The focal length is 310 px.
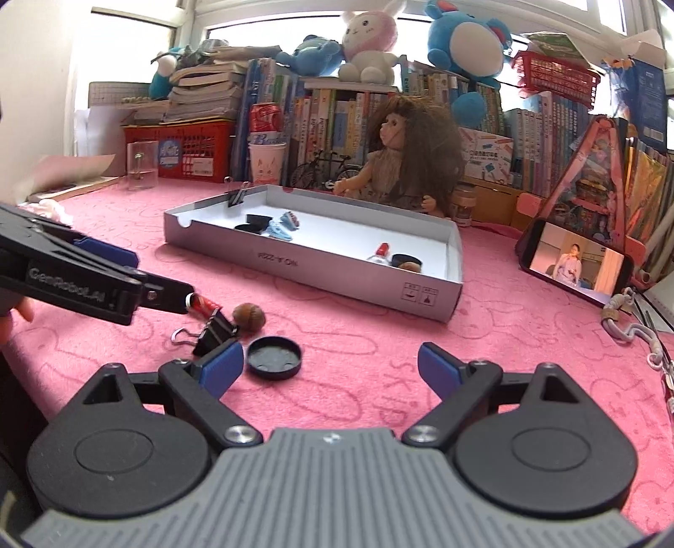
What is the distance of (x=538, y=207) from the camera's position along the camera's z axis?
0.410 m

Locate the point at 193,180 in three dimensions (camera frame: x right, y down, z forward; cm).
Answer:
(-33.6, -21.3, 68.8)

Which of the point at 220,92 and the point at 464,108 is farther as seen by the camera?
the point at 220,92

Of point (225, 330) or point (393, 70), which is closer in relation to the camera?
point (225, 330)

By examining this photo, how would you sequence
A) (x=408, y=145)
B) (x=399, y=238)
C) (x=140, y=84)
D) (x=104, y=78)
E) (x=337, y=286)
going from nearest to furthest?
(x=337, y=286) → (x=399, y=238) → (x=408, y=145) → (x=104, y=78) → (x=140, y=84)

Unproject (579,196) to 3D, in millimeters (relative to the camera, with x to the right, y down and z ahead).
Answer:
(348, -102, 334)

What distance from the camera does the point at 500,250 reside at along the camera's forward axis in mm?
452

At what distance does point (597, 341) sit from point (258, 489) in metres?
0.332

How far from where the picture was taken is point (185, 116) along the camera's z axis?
2.101 feet

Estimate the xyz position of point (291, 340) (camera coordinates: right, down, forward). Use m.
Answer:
(-0.026, 0.044, 0.189)

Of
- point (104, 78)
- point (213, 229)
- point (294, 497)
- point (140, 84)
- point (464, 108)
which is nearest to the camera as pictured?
point (294, 497)

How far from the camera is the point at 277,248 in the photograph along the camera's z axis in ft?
0.864

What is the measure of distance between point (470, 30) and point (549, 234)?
0.485 meters

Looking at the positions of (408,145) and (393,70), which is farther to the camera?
(393,70)

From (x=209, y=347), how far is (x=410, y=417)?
0.388ft

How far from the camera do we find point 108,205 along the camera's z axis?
0.444m

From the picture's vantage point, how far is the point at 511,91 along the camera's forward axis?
22.98 inches

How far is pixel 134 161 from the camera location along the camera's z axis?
0.536 meters

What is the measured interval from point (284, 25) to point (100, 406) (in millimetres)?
1030

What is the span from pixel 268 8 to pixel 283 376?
1.027 metres

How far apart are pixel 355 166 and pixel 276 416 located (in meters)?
0.582

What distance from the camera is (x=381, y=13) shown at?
0.574m

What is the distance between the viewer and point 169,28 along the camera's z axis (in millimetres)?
725
